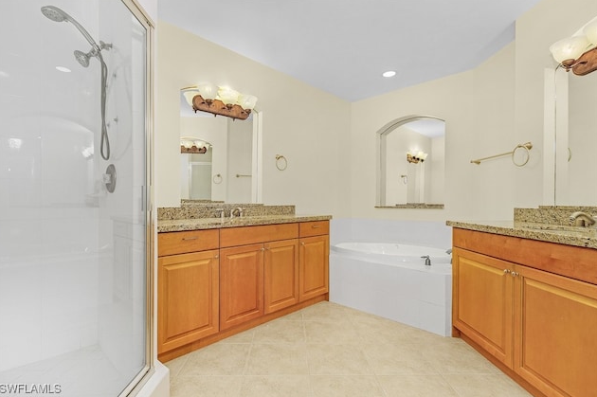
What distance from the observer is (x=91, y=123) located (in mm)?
1458

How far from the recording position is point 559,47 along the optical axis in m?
1.75

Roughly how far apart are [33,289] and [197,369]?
0.95 metres

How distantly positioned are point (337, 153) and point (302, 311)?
210cm

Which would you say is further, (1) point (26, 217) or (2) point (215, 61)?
(2) point (215, 61)

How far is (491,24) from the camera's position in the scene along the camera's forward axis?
2181 mm

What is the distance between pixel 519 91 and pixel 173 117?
2780mm

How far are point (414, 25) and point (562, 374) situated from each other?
2361 millimetres

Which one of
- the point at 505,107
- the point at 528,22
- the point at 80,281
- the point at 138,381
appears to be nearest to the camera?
the point at 138,381

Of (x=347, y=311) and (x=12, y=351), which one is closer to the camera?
(x=12, y=351)

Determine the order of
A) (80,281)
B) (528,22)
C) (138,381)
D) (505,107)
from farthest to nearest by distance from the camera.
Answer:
(505,107)
(528,22)
(80,281)
(138,381)

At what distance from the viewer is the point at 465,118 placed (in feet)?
9.70

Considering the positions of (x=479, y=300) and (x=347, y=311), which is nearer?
(x=479, y=300)

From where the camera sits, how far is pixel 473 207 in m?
2.91

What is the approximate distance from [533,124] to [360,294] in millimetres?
1912

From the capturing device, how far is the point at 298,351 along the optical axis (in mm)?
1825

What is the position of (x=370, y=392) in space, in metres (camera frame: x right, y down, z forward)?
(0.37, 1.00, 1.43)

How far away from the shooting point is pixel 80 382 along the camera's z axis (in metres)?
1.27

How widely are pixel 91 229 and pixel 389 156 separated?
3365 millimetres

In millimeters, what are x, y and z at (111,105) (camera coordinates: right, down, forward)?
(-974, -484, 1438)

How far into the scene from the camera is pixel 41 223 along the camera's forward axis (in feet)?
4.56

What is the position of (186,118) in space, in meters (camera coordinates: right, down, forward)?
(-0.96, -0.68, 2.36)

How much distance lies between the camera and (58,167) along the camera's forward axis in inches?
55.8
